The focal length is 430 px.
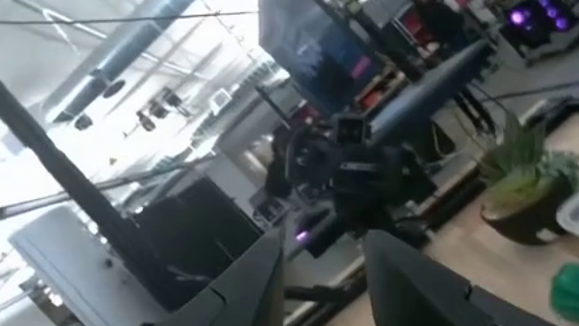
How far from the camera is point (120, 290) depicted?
391.3cm

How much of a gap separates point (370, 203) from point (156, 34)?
3.512 meters

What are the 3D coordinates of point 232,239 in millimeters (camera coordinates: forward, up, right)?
(5314, -945, -697)

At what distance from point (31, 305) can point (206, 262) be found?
5.981 ft

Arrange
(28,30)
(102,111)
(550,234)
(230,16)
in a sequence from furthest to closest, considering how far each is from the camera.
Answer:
(230,16) → (102,111) → (28,30) → (550,234)

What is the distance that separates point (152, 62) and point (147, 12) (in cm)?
91.3

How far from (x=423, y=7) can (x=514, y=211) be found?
451.3cm

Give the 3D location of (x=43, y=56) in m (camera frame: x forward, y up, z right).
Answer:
(3.652, 0.900, -2.090)

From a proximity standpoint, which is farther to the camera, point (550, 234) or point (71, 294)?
point (71, 294)

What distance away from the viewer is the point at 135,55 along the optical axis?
3762mm

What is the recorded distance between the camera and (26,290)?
423.8 centimetres

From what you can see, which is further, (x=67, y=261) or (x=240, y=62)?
(x=240, y=62)

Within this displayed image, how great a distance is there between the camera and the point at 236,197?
16.661ft

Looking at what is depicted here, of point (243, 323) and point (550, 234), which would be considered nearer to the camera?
point (243, 323)

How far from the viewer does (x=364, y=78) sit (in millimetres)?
1140

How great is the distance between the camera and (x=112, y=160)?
451.1cm

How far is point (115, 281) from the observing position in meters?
3.929

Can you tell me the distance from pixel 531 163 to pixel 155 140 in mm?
4677

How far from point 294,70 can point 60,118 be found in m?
3.005

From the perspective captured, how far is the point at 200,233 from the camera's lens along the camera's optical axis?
17.096ft

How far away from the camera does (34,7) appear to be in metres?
3.255

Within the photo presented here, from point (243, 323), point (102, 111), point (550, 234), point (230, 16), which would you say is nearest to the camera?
point (243, 323)

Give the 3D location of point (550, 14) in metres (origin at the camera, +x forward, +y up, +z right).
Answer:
(4.323, 1.477, 2.592)
